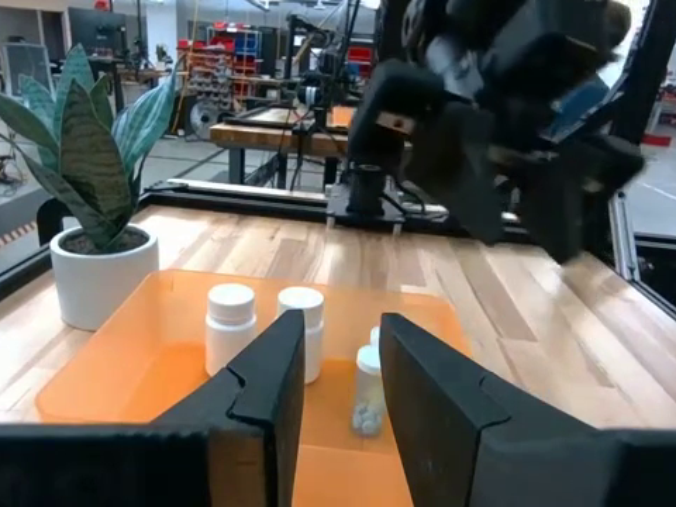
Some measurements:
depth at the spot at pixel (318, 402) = 13.9 inches.
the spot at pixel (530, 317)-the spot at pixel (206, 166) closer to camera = The spot at pixel (530, 317).
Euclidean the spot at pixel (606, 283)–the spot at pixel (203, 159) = 137.5 inches.
